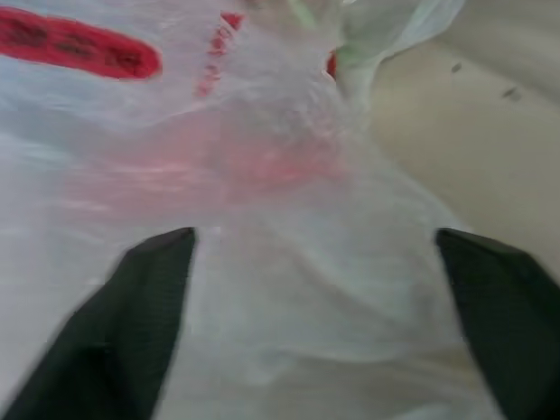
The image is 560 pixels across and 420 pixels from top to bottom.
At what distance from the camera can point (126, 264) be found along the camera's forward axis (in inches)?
2.86

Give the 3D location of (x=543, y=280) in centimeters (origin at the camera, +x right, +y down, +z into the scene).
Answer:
(5.3, 1.4, 7.1)

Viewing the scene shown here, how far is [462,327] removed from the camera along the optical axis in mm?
84

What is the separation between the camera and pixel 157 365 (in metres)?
0.077

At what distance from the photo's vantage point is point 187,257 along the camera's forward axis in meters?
0.090

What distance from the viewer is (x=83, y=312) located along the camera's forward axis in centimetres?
6.1

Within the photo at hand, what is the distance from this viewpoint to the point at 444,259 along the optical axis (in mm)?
84

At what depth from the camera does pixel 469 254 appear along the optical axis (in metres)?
0.085

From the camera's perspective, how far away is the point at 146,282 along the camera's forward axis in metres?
0.070

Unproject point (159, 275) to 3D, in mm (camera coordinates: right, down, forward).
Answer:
(-25, 14, 74)
